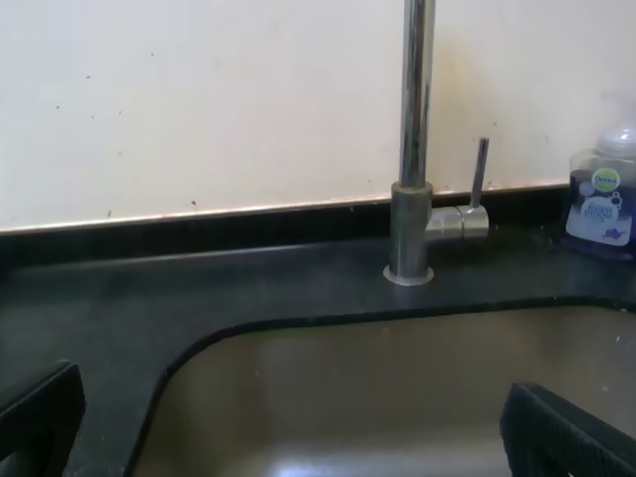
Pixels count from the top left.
> In a left-right flipped copy of this image, is the soap bottle at pixel 619,174 to the right or left of the gripper?
left
> If the camera image were flipped horizontally, on which side of the faucet would the soap bottle at pixel 619,174 appear, left or right?
left
> Imagine arms parked at each side of the frame. Which arm, left or right, would need to stretch more to reach the faucet?
left
